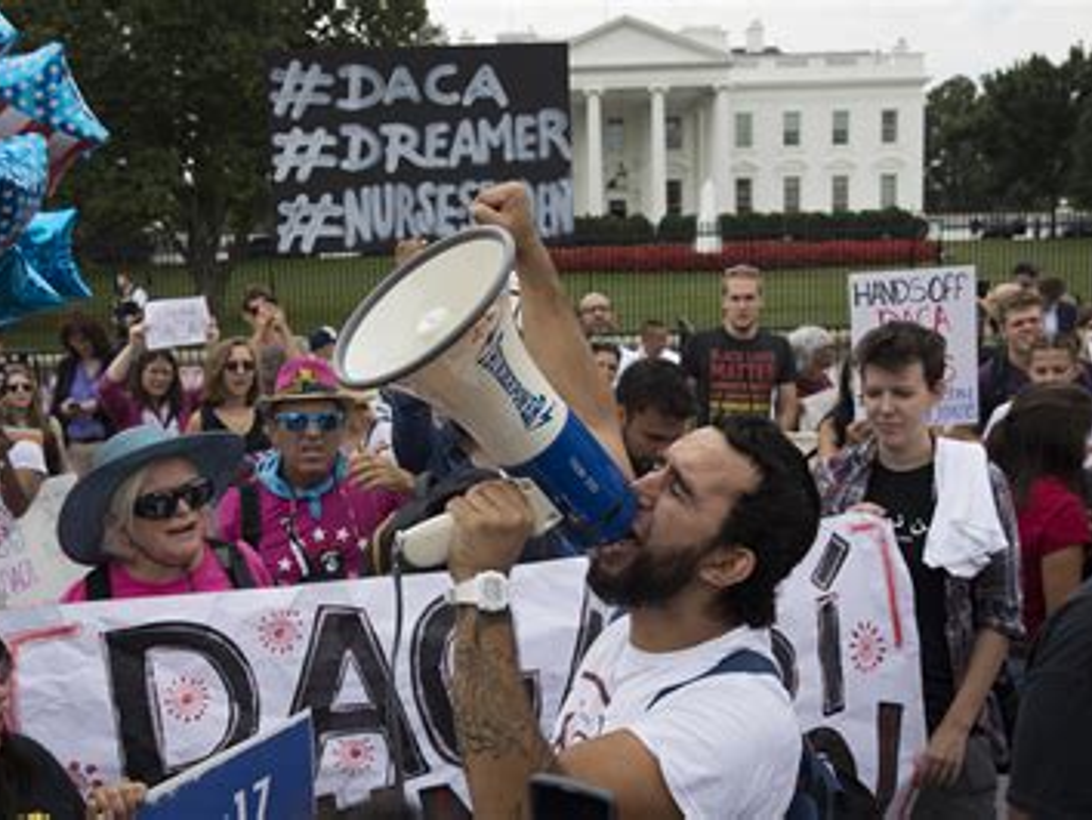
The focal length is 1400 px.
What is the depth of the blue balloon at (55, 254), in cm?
360.2
